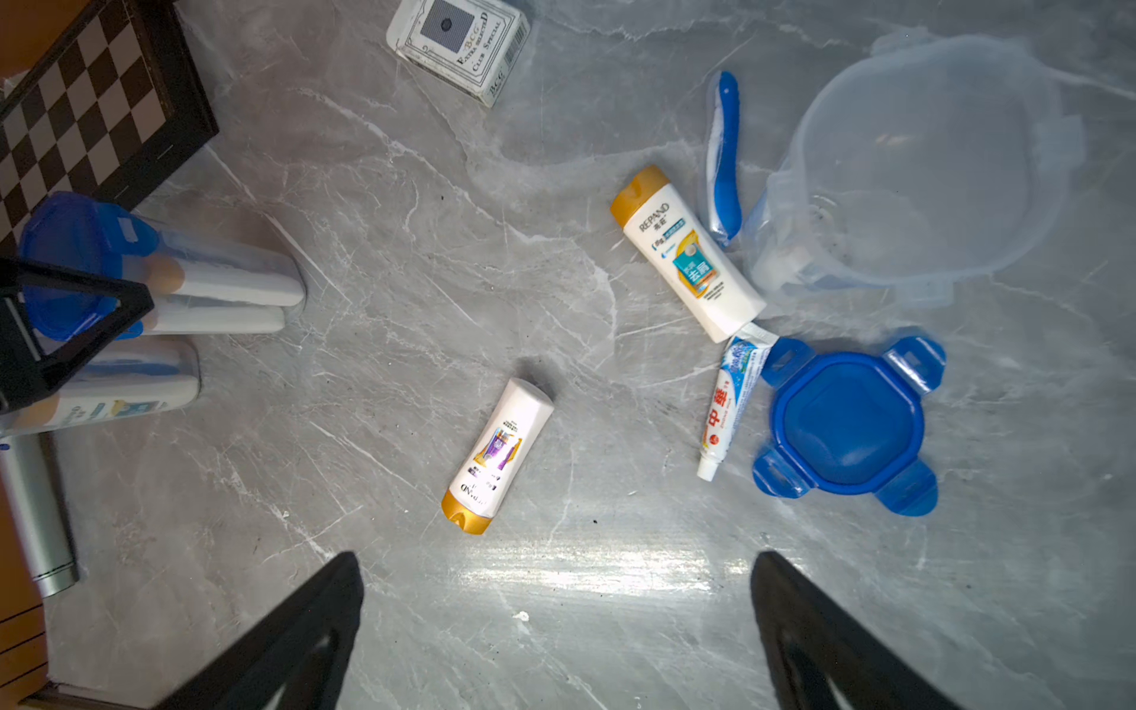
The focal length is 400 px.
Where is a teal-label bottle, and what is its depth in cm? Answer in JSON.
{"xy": [689, 252], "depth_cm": 26.9}
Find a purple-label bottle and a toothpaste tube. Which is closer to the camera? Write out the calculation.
Purple-label bottle: pixel (497, 455), depth ≈ 30.2 cm
Toothpaste tube: pixel (731, 406), depth ≈ 26.9 cm
Comparison: 26.9 < 30.2
Closer to the camera: toothpaste tube
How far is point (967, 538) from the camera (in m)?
0.250
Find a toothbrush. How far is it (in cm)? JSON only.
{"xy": [722, 158], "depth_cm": 27.5}
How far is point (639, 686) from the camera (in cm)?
30.3
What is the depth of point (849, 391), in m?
0.258
